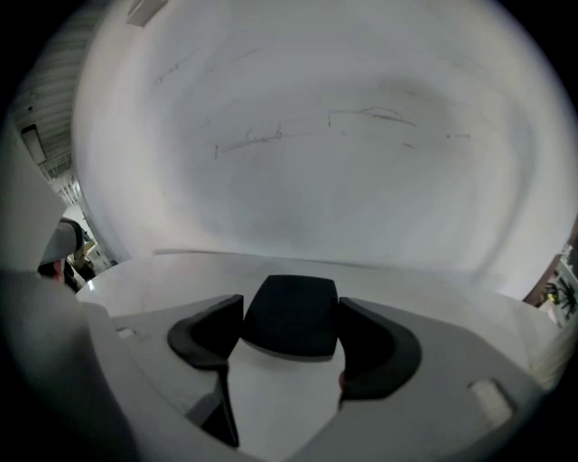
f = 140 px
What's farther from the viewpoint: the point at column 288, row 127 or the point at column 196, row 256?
The point at column 196, row 256 is more distant.
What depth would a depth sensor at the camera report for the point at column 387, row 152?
The depth is 10 cm.
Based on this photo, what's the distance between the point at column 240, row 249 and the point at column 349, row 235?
Around 16 cm, point to point.
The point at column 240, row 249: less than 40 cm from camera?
yes
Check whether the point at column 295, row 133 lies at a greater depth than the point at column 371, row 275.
no
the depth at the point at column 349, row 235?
Looks like 16 cm.
